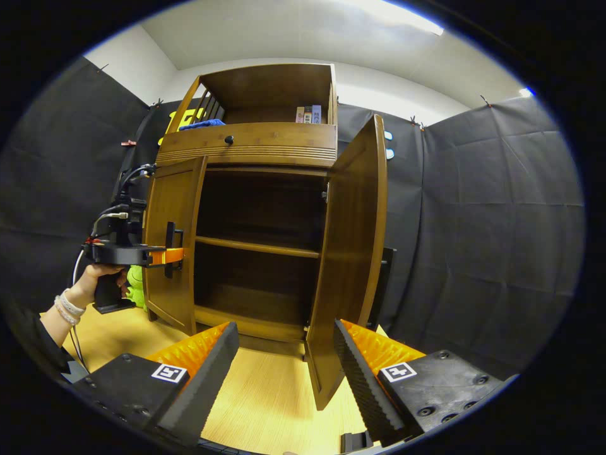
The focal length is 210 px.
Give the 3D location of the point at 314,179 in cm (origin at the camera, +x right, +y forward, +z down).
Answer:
(3.3, 53.5, -14.9)

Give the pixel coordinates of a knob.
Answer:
[228, 140]

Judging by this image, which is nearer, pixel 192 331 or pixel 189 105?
pixel 192 331

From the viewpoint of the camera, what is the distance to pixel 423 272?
931 millimetres

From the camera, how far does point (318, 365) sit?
0.987ft

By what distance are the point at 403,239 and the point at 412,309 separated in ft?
1.483

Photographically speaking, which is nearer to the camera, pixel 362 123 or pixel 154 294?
pixel 154 294

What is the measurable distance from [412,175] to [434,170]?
5.75 inches

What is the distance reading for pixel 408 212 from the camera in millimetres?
1021

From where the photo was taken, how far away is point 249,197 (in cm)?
79.7

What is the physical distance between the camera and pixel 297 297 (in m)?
0.823

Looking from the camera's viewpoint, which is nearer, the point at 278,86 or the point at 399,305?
the point at 278,86

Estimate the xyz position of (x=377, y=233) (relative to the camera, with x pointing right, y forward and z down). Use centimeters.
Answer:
(7.2, 18.3, 0.6)

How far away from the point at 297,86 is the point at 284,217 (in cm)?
68.6

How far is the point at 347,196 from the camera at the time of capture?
0.991ft

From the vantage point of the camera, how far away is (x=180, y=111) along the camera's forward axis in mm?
550

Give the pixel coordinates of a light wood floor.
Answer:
(264, 391)

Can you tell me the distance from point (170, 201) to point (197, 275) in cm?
50.3

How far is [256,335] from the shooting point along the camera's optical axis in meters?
0.524
